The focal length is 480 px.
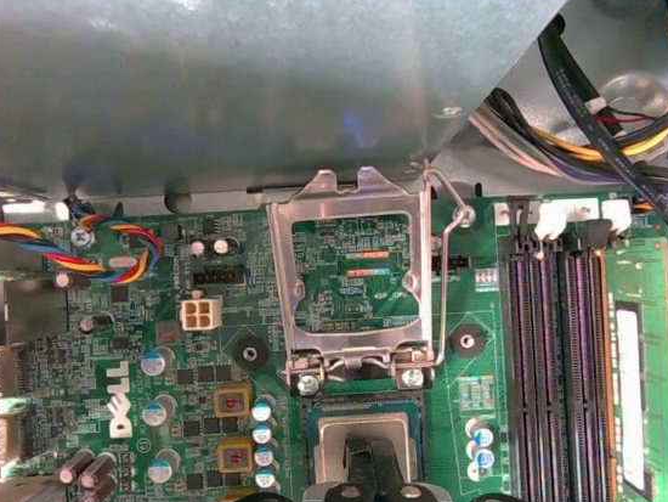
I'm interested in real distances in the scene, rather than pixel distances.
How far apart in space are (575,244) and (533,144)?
3.6cm

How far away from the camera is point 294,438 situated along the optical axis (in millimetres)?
166

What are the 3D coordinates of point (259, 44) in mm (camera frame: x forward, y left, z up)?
(68, 10, 29)

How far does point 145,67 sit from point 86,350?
5.02 inches

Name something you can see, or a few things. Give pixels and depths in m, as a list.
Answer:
- cpu (368, 428): 0.158 m

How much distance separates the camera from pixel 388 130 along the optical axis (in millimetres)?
113

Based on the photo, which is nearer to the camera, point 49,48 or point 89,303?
point 49,48

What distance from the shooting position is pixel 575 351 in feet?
0.529

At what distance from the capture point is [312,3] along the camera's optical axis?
2.30 inches

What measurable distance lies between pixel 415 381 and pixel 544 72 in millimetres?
125

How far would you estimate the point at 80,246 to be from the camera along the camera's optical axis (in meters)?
0.168

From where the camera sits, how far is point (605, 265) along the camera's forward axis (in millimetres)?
156

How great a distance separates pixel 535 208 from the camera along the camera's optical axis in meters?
0.163

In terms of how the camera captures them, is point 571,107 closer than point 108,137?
No

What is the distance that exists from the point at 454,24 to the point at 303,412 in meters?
0.134

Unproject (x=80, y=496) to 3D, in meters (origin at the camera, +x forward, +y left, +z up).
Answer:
(0.155, 0.083, -0.081)

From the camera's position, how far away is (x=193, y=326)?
0.521ft

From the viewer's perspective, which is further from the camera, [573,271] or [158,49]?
[573,271]
